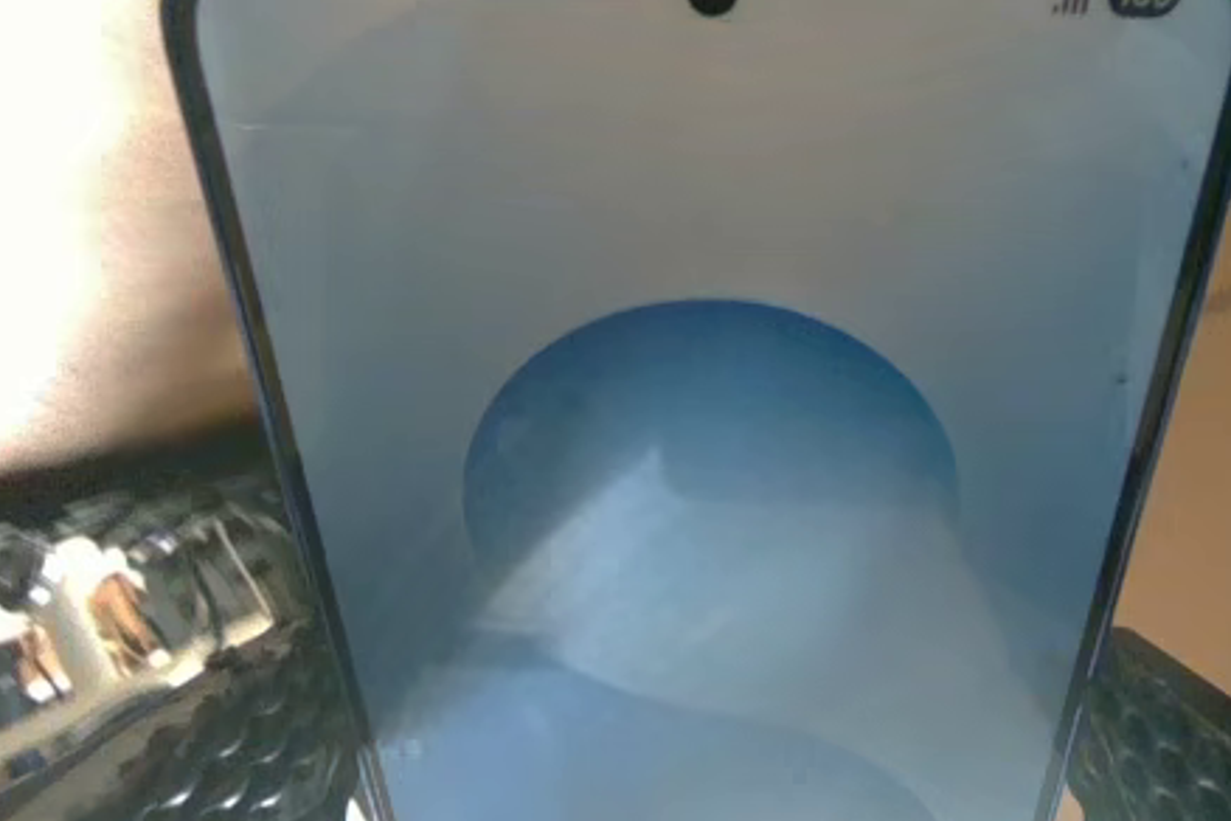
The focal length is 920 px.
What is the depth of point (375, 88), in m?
0.06
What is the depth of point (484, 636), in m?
0.08
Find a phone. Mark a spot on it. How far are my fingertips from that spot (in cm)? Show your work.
Where the fingertips would meet: at (723, 671), depth: about 9.5 cm
Phone: at (720, 189), depth: about 6.4 cm
Ahead = object depth - fingertip depth = 6.4 - 9.5 = -3.1 cm
Right of the fingertips: about 0.0 cm
Down from the fingertips: about -4.5 cm
Total distance = sqrt(ahead^2 + right^2 + down^2) = sqrt((-3.1)^2 + 0.0^2 + (-4.5)^2) = 5.5 cm
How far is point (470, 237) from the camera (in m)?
0.07
